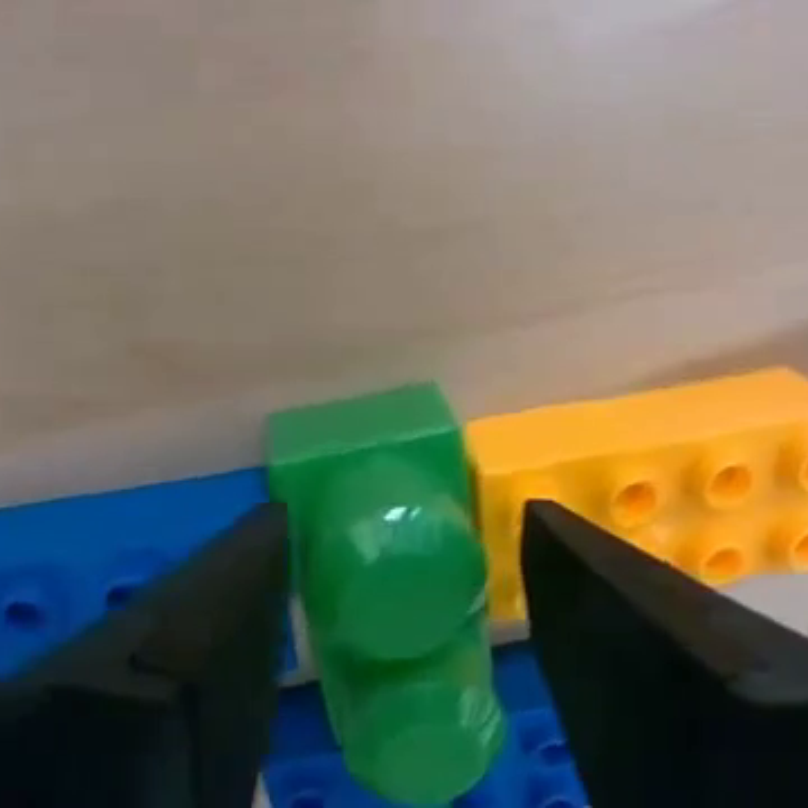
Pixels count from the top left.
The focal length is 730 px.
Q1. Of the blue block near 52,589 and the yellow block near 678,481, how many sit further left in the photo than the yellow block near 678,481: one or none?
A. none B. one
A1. B

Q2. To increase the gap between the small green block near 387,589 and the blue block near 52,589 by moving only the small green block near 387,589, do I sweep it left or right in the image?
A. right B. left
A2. A

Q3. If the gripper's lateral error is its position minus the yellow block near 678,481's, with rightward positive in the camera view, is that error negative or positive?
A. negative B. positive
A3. A

